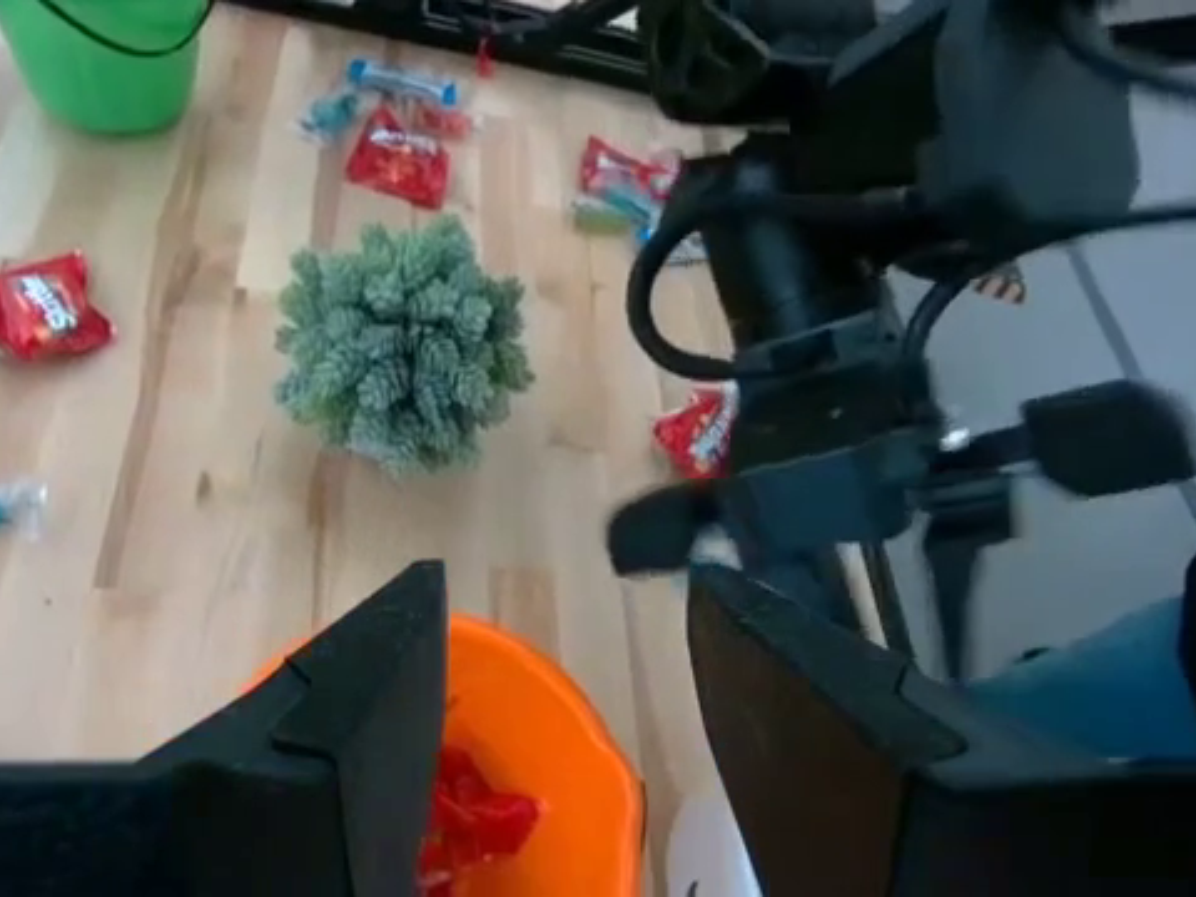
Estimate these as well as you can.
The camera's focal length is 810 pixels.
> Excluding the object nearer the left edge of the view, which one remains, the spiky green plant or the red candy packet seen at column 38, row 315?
The spiky green plant
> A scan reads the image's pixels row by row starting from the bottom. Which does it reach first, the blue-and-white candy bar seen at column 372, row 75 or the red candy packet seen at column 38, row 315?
The red candy packet
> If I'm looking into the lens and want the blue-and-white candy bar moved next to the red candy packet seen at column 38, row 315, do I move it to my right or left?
Right
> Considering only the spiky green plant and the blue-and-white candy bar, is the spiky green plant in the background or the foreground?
The foreground
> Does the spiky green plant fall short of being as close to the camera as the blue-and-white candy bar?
No
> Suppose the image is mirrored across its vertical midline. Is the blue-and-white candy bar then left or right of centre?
Right
